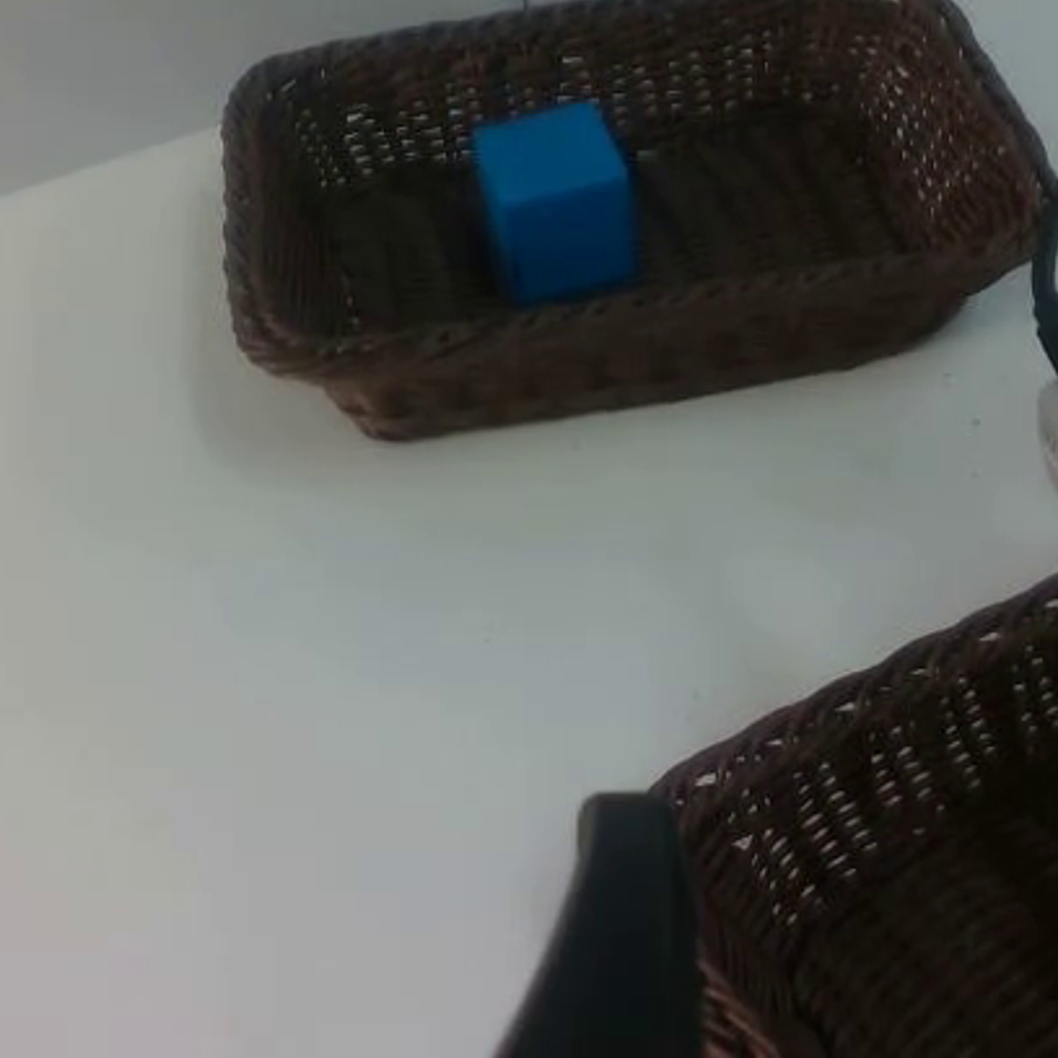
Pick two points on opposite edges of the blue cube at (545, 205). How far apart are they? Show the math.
Real span ≈ 5.3 cm
Edges: (489, 217), (628, 189)
Span in the image = √((628 − 489)² + (217 − 189)²) = 142 px
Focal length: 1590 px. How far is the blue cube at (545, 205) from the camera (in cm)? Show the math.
Depth = focal length × real span ÷ span in the image = 1590 × 5.3 ÷ 142 = 59.3 cm
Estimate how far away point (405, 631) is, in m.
0.542
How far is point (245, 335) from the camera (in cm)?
54.7
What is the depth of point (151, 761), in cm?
51.9
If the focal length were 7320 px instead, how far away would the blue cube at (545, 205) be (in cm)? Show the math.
Depth = focal length × real span ÷ span in the image = 7320 × 5.3 ÷ 142 = 273.2 cm
